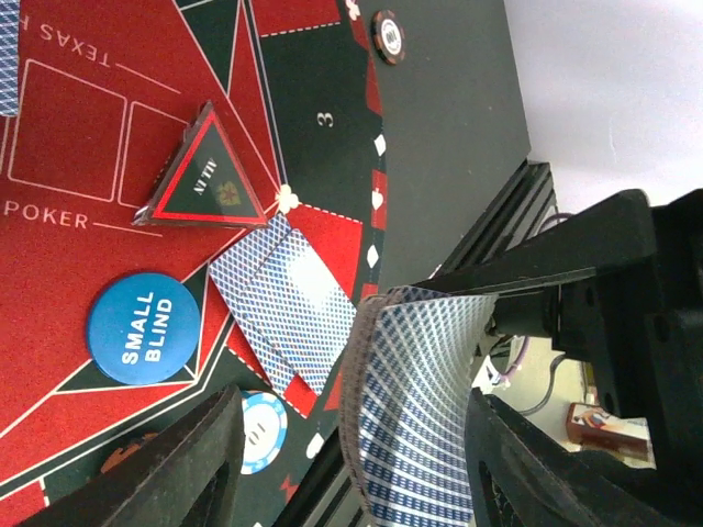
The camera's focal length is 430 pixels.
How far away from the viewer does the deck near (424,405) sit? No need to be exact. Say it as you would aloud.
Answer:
Four inches.
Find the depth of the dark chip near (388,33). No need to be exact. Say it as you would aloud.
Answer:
Thirteen inches.
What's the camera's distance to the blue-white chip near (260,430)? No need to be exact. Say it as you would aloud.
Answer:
Nine inches.
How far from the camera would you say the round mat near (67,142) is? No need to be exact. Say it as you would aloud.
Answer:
Six inches.
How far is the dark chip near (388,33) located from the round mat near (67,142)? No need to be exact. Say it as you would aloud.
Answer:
Ten inches.
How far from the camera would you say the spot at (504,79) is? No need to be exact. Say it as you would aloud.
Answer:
Twenty-one inches.
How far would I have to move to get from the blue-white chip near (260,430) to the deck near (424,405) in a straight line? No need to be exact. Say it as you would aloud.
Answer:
Five inches.
